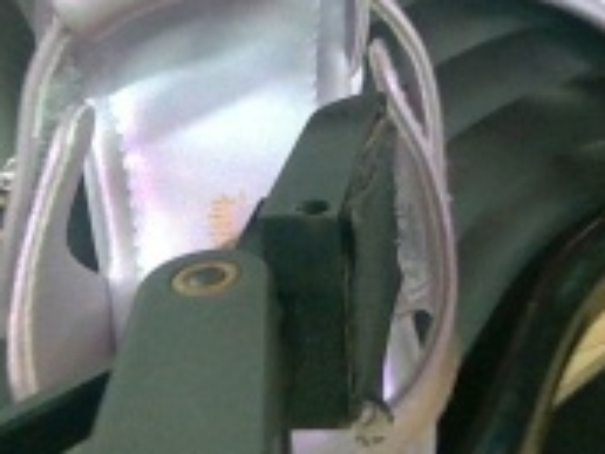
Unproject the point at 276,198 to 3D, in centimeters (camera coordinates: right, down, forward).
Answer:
(-0.2, -0.3, 8.3)

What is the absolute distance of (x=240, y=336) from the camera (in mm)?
70

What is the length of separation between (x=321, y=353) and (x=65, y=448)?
0.03 metres

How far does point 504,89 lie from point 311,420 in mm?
129

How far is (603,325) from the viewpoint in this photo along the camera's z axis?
28.1cm

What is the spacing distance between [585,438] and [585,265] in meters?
0.10

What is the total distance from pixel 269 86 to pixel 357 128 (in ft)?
0.15

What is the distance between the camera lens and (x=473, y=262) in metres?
0.17

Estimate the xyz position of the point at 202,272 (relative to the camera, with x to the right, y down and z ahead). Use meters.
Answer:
(-0.009, 0.004, 0.081)

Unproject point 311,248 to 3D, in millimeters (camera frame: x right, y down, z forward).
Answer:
(1, 2, 80)

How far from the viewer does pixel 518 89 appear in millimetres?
192

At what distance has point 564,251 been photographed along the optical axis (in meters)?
0.17

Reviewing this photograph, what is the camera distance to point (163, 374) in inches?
2.63

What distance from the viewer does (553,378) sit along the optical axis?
6.26 inches

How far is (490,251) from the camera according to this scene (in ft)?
0.57

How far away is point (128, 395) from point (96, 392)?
0.58 inches

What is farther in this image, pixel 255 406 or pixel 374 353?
pixel 374 353

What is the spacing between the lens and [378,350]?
0.310ft

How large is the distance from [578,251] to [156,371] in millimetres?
125
